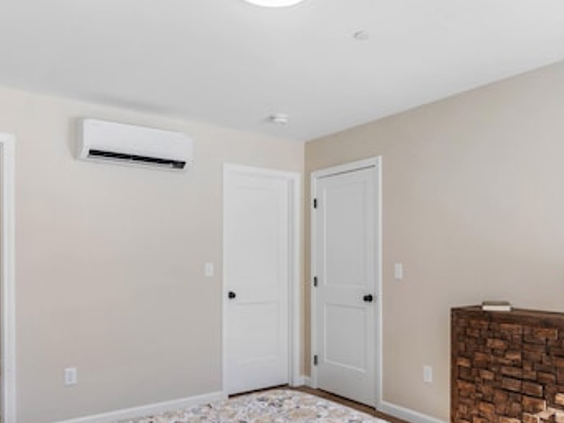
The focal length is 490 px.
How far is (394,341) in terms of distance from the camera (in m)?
3.72

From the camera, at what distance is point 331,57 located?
282cm

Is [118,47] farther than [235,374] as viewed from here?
No

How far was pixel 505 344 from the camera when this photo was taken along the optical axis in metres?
2.56

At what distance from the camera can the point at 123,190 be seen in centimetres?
384

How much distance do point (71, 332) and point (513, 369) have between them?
9.61 feet

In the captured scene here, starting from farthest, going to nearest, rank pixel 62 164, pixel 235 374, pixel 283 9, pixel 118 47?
pixel 235 374, pixel 62 164, pixel 118 47, pixel 283 9

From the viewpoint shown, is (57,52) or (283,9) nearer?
(283,9)

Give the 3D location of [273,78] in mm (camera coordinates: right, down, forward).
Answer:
(-43, -827, 3169)

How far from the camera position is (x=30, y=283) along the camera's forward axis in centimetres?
344

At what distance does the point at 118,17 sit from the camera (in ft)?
8.01

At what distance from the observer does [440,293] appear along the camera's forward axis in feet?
11.1

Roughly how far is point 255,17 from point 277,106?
1.35 m

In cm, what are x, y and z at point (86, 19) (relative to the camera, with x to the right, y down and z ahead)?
(-91, -90, 246)

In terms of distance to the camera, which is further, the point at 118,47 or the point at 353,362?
the point at 353,362

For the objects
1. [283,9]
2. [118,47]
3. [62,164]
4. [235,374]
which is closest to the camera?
[283,9]

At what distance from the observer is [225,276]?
4.30 metres

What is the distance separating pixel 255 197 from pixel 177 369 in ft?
5.36

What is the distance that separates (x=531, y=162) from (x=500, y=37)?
0.81 meters

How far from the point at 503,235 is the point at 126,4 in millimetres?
2444

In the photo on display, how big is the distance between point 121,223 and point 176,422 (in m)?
2.17

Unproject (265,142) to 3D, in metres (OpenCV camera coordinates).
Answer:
(-0.14, -0.61, 4.56)

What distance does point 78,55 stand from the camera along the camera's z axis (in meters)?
2.89
